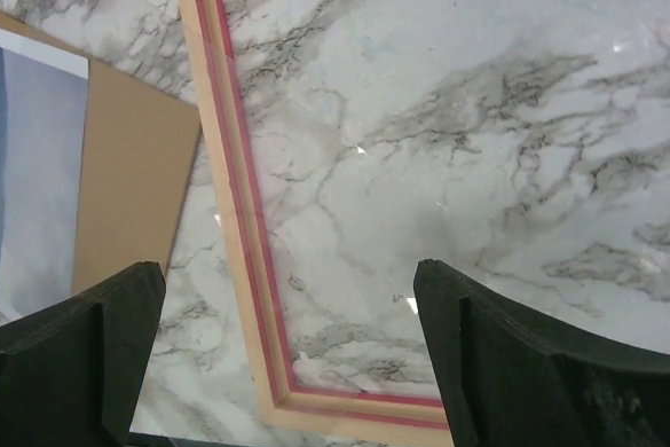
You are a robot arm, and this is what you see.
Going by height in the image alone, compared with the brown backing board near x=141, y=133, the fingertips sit lower.
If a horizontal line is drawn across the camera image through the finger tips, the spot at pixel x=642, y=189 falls above it.
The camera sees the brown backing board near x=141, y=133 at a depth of 34.3 centimeters.
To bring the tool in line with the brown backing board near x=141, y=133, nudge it left.
